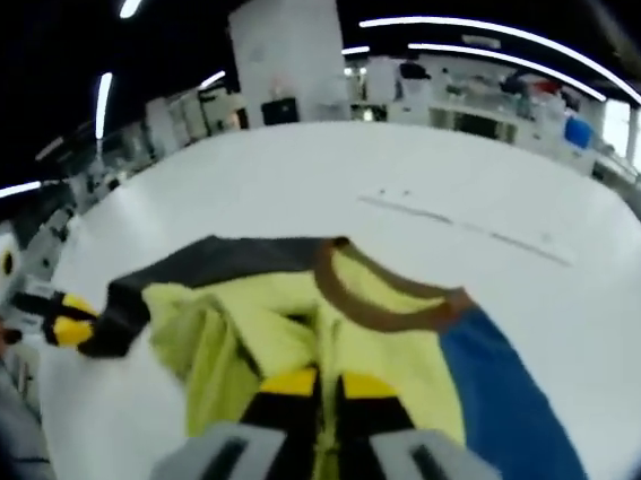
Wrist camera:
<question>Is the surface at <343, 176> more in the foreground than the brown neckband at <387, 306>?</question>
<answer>Nope.</answer>
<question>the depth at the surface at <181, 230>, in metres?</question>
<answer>0.335 m.</answer>
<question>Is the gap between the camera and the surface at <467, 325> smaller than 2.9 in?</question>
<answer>Nope.</answer>
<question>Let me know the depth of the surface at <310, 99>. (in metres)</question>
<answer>2.302 m.</answer>
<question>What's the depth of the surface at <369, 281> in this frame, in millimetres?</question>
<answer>186 mm.</answer>
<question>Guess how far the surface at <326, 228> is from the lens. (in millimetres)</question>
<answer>270 mm.</answer>
